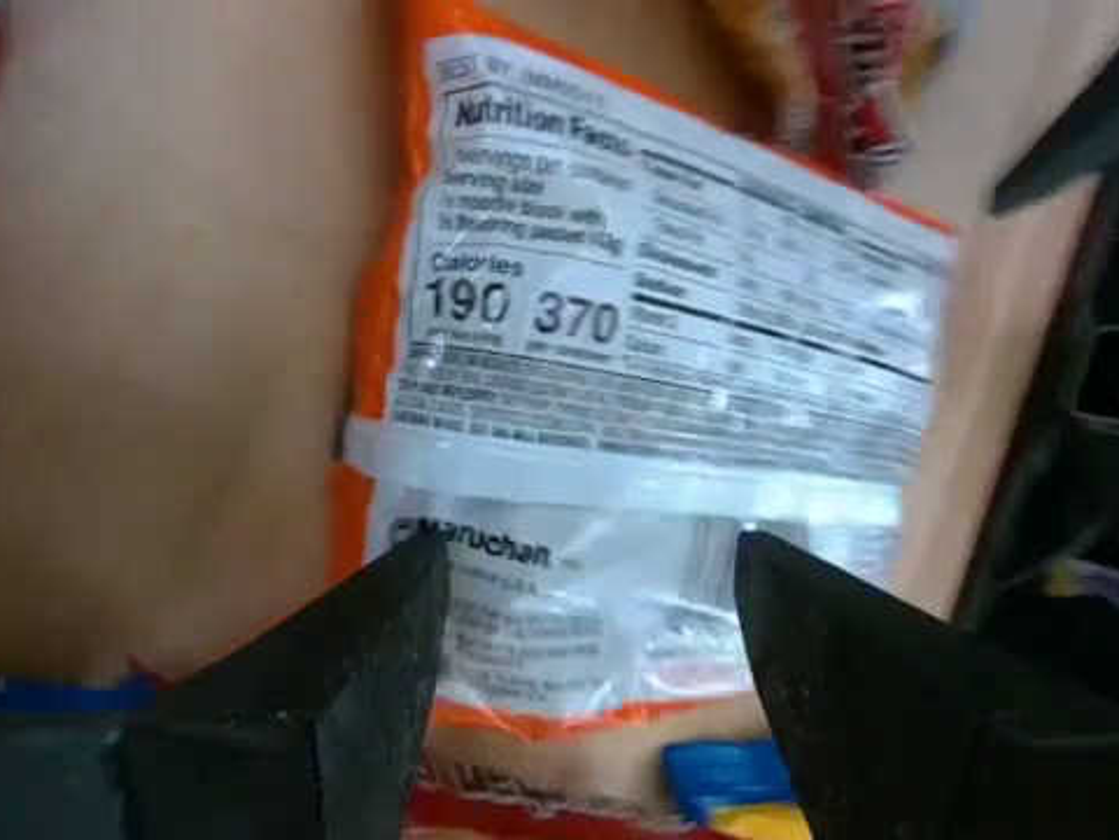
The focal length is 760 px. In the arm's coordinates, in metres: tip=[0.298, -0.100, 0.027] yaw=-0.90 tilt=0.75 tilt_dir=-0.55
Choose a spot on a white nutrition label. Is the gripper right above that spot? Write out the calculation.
White nutrition label: pixel (674, 376)
Spot straight below the gripper: (581, 558)
Error right in the image: about 0.016 m
Error up in the image: about 0.026 m
Image right, in the arm's axes = (cos(yaw), sin(yaw)) = (cos(-0.90), sin(-0.90)) = (0.622, -0.783)
Image up, in the arm's axes = (-sin(yaw), cos(yaw)) = (0.783, 0.622)
Move = error right * image right + error up * image up = 0.016 * (0.622, -0.783) + 0.026 * (0.783, 0.622) = (0.030, 0.004) m
Goal = tip + move = (0.298, -0.100) + (0.030, 0.004) = (0.328, -0.096) m
Length of the move = sqrt(0.030^2 + 0.004^2) = 0.030 m
Lined up (within 0.02 m)? 0.030 >= 0.02, so no
